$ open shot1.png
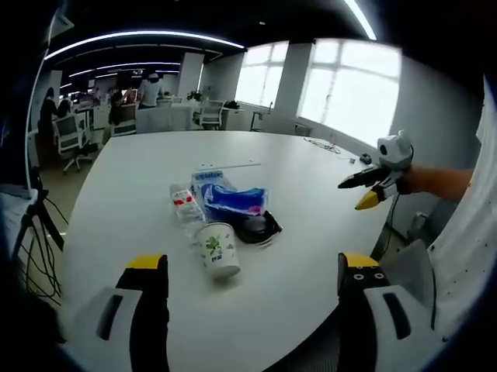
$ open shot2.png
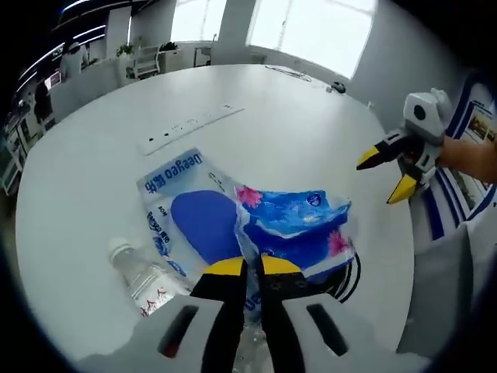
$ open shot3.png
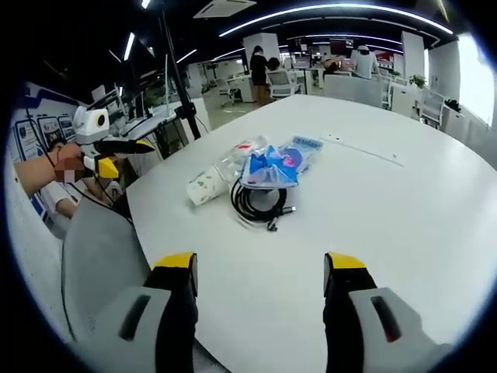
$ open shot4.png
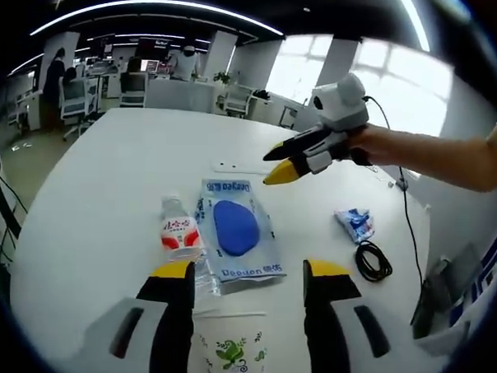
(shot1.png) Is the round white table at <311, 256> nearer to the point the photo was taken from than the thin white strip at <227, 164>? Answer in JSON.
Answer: {"answer": true}
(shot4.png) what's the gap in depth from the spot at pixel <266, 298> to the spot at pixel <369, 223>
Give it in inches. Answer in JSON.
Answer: {"answer_in": 8.6}
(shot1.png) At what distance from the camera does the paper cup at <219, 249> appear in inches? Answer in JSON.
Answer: {"answer_in": 9.3}
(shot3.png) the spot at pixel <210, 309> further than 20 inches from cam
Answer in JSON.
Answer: {"answer": false}
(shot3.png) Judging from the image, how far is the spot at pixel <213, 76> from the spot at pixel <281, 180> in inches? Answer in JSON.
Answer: {"answer_in": 227.6}
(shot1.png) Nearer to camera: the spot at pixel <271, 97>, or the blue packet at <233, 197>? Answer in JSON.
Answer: {"answer": "blue packet at <233, 197>"}
